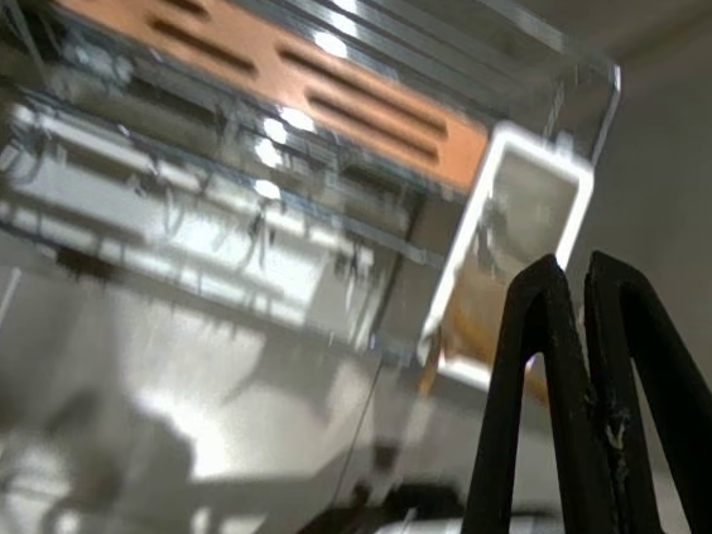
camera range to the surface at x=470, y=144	52.0 centimetres
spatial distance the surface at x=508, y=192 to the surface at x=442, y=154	4.7 centimetres
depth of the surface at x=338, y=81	51.1 centimetres
